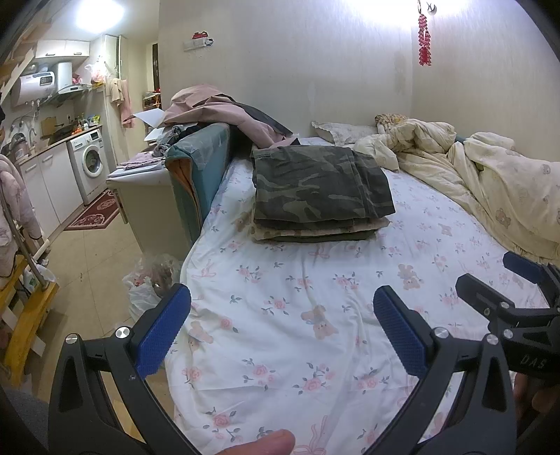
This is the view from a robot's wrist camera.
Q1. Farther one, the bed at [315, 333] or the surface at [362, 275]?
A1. The surface at [362, 275]

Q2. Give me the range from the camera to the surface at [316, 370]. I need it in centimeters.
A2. 23.1 cm

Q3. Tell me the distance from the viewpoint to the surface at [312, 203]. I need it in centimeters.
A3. 42.4 cm

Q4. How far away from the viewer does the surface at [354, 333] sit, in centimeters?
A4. 27.2 cm

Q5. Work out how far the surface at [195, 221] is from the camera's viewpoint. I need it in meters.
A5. 0.506 m

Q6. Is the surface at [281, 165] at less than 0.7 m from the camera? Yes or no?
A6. Yes

